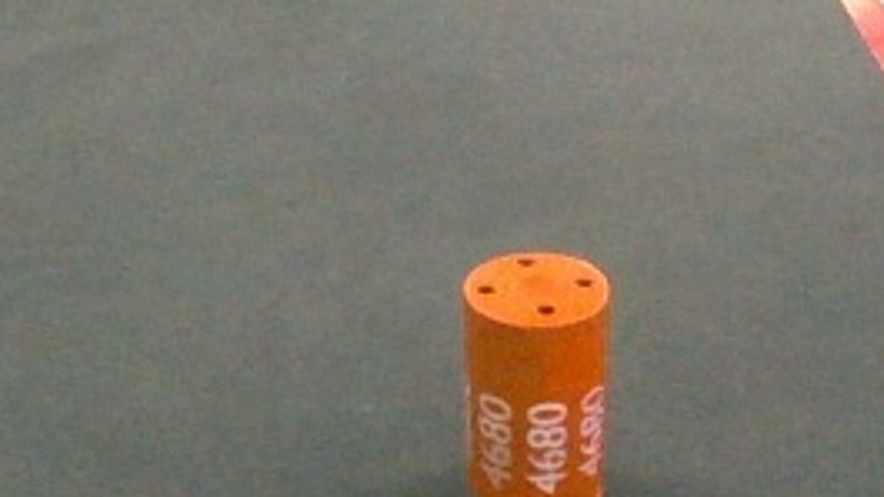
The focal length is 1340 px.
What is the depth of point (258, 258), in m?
0.597
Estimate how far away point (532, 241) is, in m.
0.615
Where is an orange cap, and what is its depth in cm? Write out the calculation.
Position in the image: (538, 308)
Edges: (468, 388), (605, 388)
Size in pixels = 605 - 468 = 137 px
Real size ≈ 4.2 cm
Depth = focal length × real size / size in pixels = 1340 × 4.2 / 137 = 41.1 cm
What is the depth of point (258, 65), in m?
0.813
